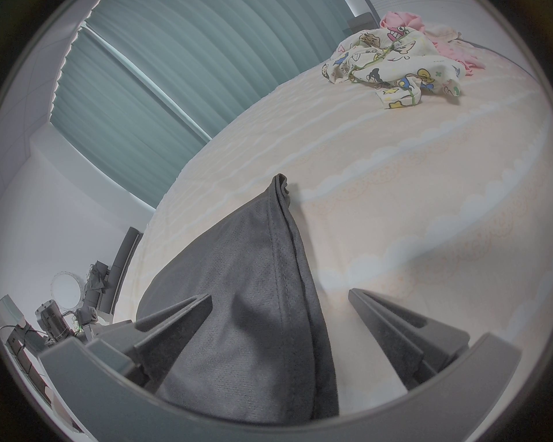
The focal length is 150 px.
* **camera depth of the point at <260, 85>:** 1018 mm.
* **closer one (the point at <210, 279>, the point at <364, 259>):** The point at <364, 259>.
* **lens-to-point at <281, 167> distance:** 186 mm.
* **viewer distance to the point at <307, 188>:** 139 mm.
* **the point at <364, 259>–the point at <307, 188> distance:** 83 mm.
